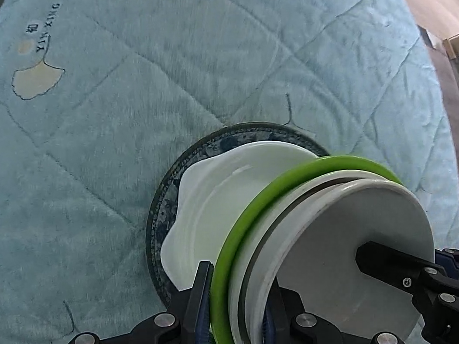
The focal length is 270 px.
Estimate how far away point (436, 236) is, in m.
0.289
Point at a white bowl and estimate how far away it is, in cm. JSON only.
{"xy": [233, 197], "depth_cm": 18.3}
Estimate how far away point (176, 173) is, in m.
0.177
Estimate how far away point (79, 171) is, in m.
0.169
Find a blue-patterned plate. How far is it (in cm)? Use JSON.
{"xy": [161, 210], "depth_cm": 17.5}
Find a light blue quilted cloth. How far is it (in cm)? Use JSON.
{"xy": [159, 27], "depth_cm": 18.9}
